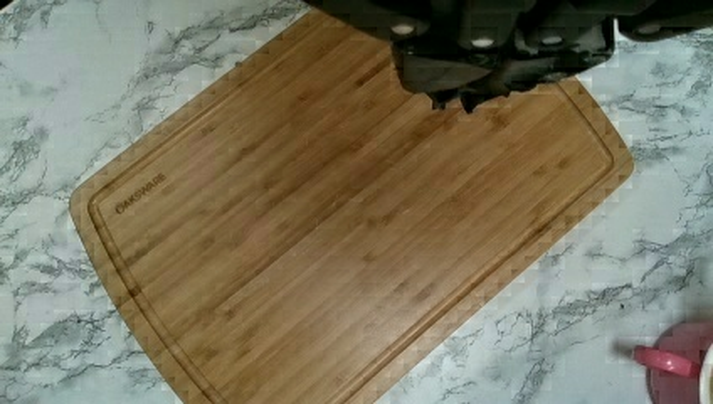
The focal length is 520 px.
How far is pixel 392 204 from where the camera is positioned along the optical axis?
17.11 inches

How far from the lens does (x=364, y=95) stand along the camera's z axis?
45.6 centimetres

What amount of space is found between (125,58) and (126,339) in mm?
255

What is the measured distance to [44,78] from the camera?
1.584ft

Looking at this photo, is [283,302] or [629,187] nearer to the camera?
[283,302]

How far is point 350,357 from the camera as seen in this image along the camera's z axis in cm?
41.7

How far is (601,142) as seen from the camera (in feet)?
1.451

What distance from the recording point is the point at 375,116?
45.1cm

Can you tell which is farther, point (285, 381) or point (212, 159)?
point (212, 159)

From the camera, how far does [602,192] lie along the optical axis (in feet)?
1.437

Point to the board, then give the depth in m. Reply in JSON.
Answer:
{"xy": [337, 228], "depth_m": 0.432}

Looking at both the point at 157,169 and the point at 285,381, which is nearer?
the point at 285,381

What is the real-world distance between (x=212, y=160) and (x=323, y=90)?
0.375 ft

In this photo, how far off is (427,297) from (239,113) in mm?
226

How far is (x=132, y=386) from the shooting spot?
0.418 meters

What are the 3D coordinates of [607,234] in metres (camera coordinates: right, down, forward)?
(0.209, 0.033, 0.448)

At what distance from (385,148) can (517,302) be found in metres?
0.170

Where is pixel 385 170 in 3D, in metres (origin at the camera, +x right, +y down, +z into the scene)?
(0.018, -0.022, 0.441)
